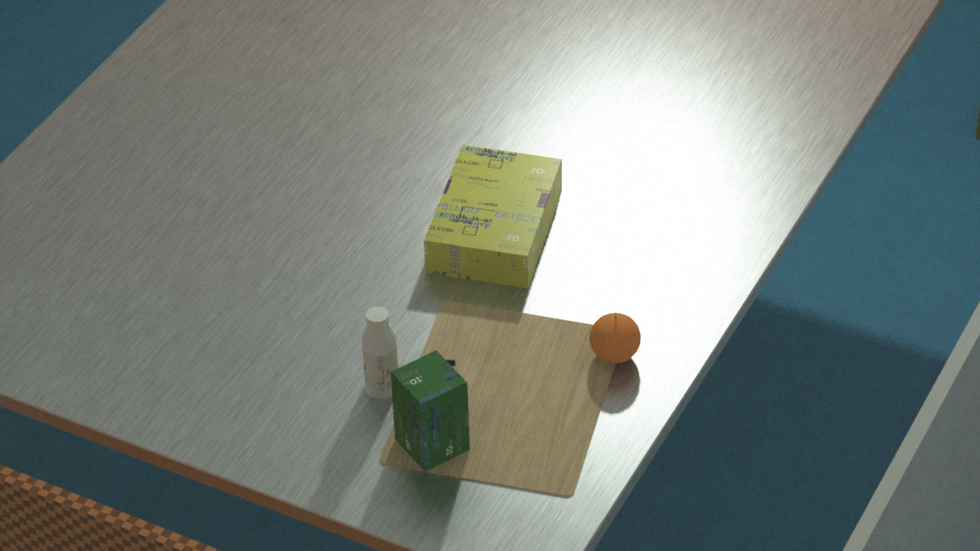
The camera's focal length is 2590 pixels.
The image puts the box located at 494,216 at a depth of 3.63 m.
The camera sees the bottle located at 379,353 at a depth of 3.40 m.
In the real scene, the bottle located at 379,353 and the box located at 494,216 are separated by 0.33 m, point to point.
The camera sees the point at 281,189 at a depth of 3.78 m.
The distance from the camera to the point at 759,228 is 3.69 m.
